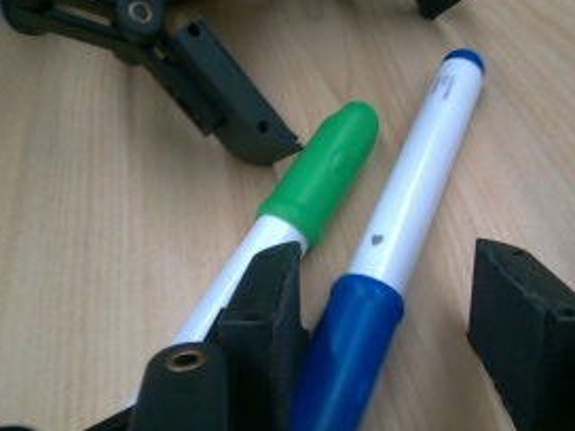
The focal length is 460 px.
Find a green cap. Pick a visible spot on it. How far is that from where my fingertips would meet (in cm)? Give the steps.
Where the fingertips would meet: at (384, 272), depth ≈ 11.2 cm
Green cap: at (303, 201), depth ≈ 11.1 cm
Ahead = object depth − fingertip depth = 11.1 − 11.2 = -0.1 cm
Right of the fingertips ≈ -2.0 cm
Down from the fingertips ≈ -1.7 cm
Distance = √(ahead² + right² + down²) = √((-0.1)² + (-2.0)² + (-1.7)²) = 2.6 cm
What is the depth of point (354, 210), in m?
0.129
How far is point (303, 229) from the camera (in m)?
0.110
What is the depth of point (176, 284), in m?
0.119
